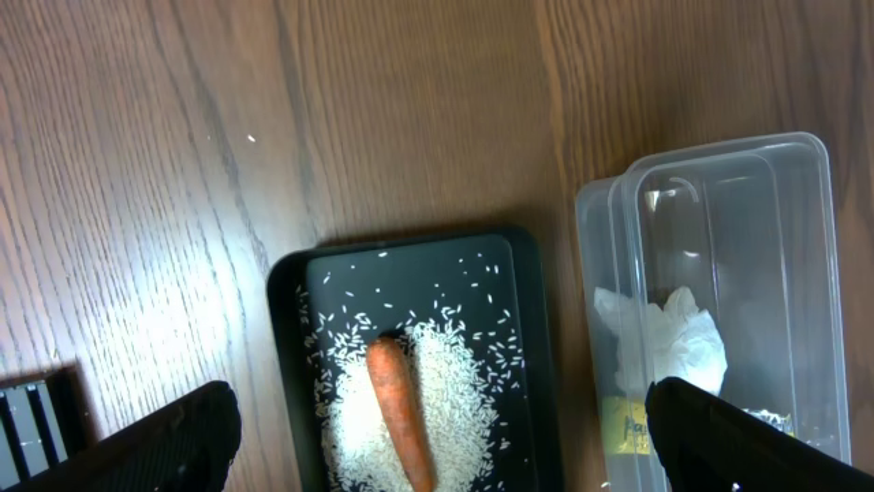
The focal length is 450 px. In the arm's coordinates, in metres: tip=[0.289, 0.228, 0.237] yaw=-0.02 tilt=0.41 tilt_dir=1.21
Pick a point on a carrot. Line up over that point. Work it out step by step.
Carrot: at (398, 431)
Spot straight below the gripper: (392, 267)
Error right in the picture ≈ 0.003 m
Error up in the picture ≈ -0.118 m
Picture right, in the arm's axes = (cos(yaw), sin(yaw)) = (cos(-0.02), sin(-0.02)) = (1.000, -0.020)
Picture up, in the arm's axes = (-sin(yaw), cos(yaw)) = (0.020, 1.000)
Move = error right × picture right + error up × picture up = 0.003 × (1.000, -0.020) + (-0.118) × (0.020, 1.000) = (0.001, -0.118) m
Target = tip + move = (0.289, 0.228) + (0.001, -0.118) = (0.290, 0.110) m
Distance to move = √(0.001² + (-0.118)²) = 0.118 m
Lined up before moving (within 0.02 m)? 0.118 ≥ 0.02, so no
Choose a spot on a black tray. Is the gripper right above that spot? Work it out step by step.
Black tray: at (286, 315)
Spot straight below the gripper: (392, 267)
Error right in the picture ≈ -0.077 m
Error up in the picture ≈ -0.034 m
Picture right, in the arm's axes = (cos(yaw), sin(yaw)) = (cos(-0.02), sin(-0.02)) = (1.000, -0.020)
Picture up, in the arm's axes = (-sin(yaw), cos(yaw)) = (0.020, 1.000)
Move = error right × picture right + error up × picture up = -0.077 × (1.000, -0.020) + (-0.034) × (0.020, 1.000) = (-0.078, -0.032) m
Target = tip + move = (0.289, 0.228) + (-0.078, -0.032) = (0.211, 0.196) m
Distance to move = √((-0.078)² + (-0.032)²) = 0.084 m
Lined up (within 0.02 m)? 0.084 ≥ 0.02, so no
